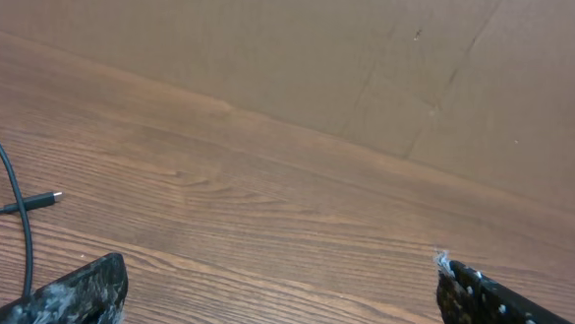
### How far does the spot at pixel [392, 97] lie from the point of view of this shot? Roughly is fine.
The range from the camera to the spot at pixel [392, 97] is 24 inches.

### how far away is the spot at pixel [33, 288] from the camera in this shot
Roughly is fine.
The depth of the spot at pixel [33, 288] is 9 inches.

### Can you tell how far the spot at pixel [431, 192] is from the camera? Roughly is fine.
From the lens, the spot at pixel [431, 192] is about 22 inches away.

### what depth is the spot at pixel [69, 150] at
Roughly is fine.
The spot at pixel [69, 150] is at a depth of 14 inches.

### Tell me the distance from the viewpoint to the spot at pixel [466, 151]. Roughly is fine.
The distance between the lens and the spot at pixel [466, 151] is 26 inches.

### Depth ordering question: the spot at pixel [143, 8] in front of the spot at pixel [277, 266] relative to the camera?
No

